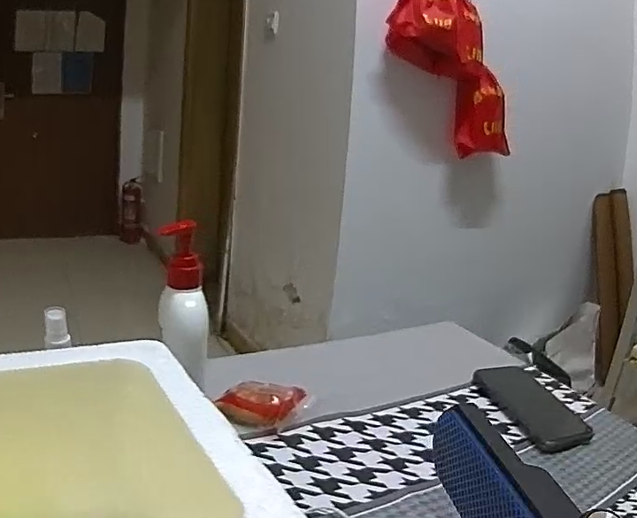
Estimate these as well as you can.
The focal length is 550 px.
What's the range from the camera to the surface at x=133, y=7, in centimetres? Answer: That's 340.5 cm.
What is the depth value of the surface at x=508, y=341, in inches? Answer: Depth: 78.6 in.
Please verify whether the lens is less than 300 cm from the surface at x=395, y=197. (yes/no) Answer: yes
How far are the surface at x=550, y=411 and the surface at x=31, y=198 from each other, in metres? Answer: Roughly 3.704 m.
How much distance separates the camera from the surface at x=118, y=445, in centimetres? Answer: The camera is 27.6 cm from the surface at x=118, y=445.
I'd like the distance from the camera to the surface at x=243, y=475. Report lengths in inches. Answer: About 7.7 in.
